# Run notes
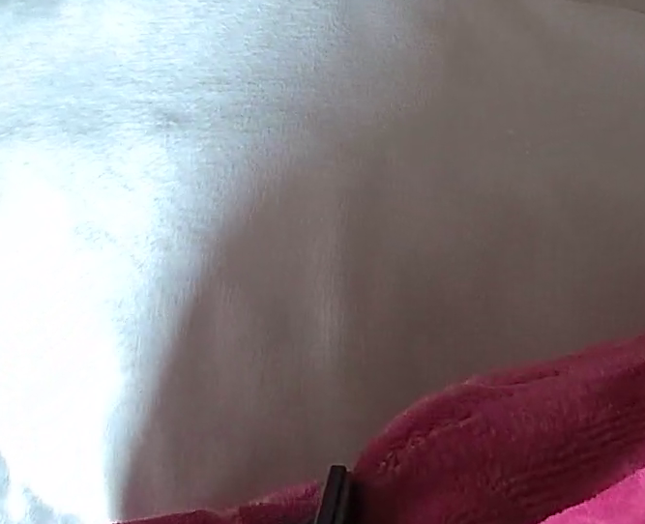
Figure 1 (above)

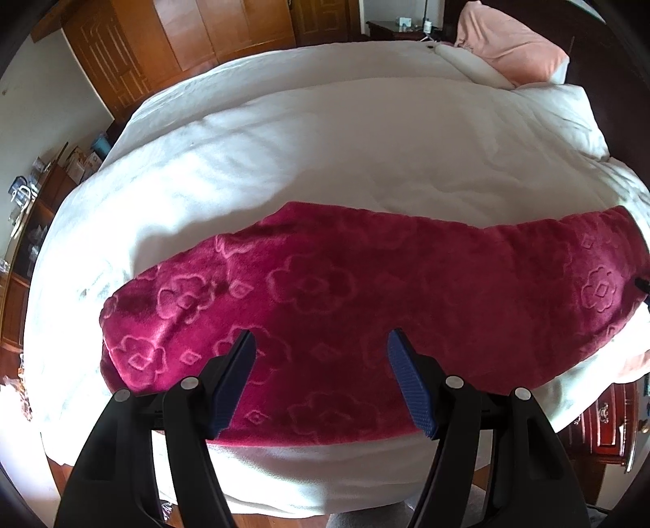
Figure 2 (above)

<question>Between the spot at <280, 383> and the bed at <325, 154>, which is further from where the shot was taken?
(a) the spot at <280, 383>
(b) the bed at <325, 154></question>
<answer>b</answer>
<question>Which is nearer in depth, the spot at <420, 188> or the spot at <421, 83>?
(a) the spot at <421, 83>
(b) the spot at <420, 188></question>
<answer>b</answer>
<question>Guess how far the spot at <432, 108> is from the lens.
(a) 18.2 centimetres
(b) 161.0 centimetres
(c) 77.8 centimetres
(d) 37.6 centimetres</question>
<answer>d</answer>
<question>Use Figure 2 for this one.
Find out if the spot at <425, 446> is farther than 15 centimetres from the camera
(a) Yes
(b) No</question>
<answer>a</answer>
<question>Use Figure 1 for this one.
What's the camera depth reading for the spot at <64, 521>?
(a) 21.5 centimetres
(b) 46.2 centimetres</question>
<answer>a</answer>
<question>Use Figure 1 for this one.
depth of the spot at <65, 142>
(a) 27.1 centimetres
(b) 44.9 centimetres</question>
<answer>a</answer>
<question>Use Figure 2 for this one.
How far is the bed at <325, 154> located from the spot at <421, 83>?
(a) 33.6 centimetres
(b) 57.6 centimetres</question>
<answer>a</answer>
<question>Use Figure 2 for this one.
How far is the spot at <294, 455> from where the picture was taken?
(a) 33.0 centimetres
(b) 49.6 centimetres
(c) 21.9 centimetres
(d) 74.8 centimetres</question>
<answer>c</answer>
